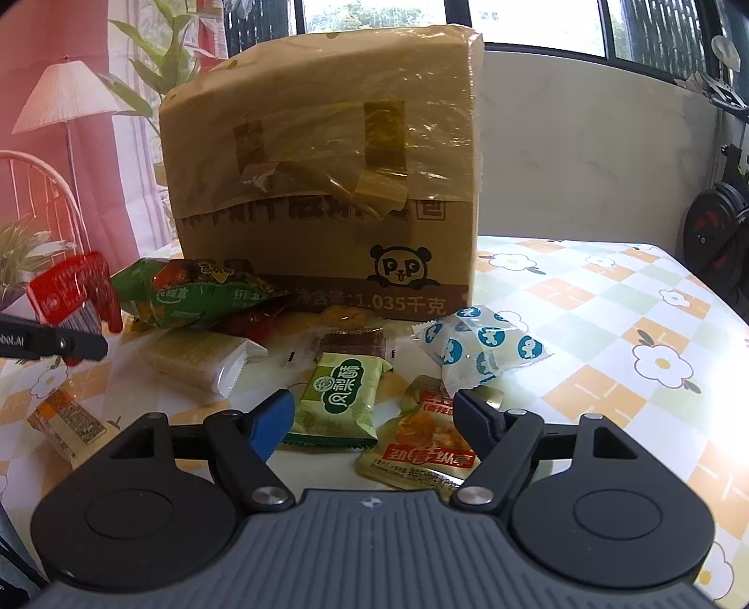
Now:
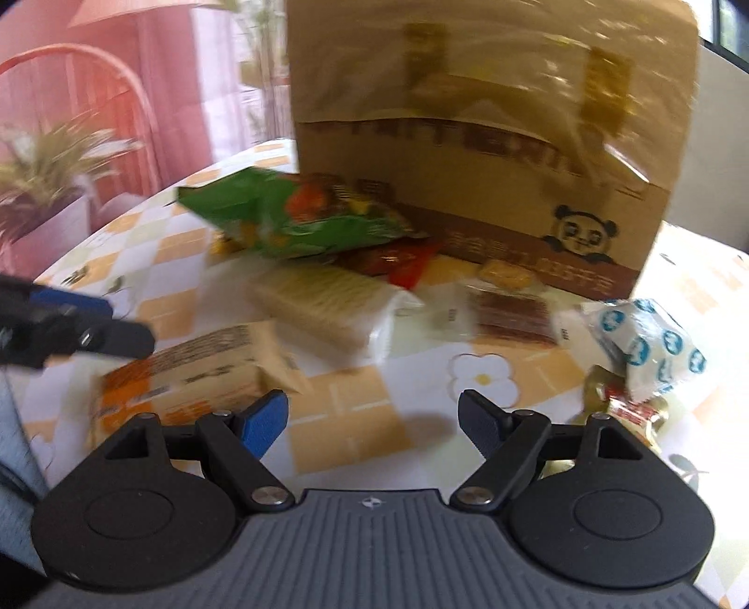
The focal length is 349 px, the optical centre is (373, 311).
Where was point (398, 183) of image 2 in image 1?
[252, 258]
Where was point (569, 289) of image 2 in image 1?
[406, 318]
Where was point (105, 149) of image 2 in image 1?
[44, 248]
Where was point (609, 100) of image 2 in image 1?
[387, 142]
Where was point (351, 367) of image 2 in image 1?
[210, 402]
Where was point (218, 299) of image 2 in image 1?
[127, 366]
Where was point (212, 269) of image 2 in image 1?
[126, 344]
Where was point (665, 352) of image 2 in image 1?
[482, 346]
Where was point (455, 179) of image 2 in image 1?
[290, 245]
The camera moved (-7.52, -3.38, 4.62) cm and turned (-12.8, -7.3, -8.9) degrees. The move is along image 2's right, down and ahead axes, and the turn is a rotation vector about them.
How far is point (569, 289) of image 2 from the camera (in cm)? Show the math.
In image 1: (406, 318)
Lens distortion: too large to triangulate
Estimated depth ≈ 22.2 cm
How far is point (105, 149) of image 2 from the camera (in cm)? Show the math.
In image 1: (44, 248)
Lens distortion: too large to triangulate
Estimated depth ≈ 35.6 cm
